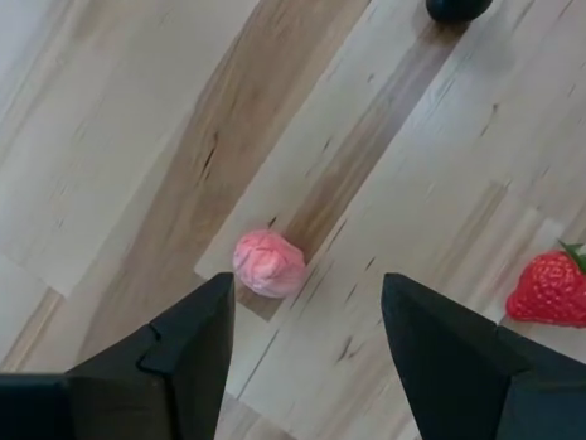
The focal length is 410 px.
<question>How far is the spot at pixel x=141, y=180 located from the spot at pixel x=580, y=251 (m)?</question>
<answer>It comes to 0.208 m.</answer>
<question>Which is nearer in depth, the spot at pixel x=436, y=367 or the spot at pixel x=524, y=325?</question>
<answer>The spot at pixel x=436, y=367, I think.</answer>
<question>The spot at pixel x=524, y=325 to the spot at pixel x=132, y=48, how far (m)?</question>
<answer>roughly 0.227 m</answer>
<question>is the spot at pixel x=132, y=48 closer than 0.08 m to the camera</question>
<answer>nope</answer>
<question>Please determine how far apart the spot at pixel x=453, y=80 and the spot at pixel x=270, y=156 are. Give it in m.</question>
<answer>Straight line: 0.091 m.</answer>
<question>What depth does the camera see the spot at pixel x=580, y=251 at (m)?</question>
<answer>Approximately 0.191 m.</answer>
<question>Is distance camera to the spot at pixel x=141, y=180 smaller than 0.087 m?</question>
<answer>nope</answer>
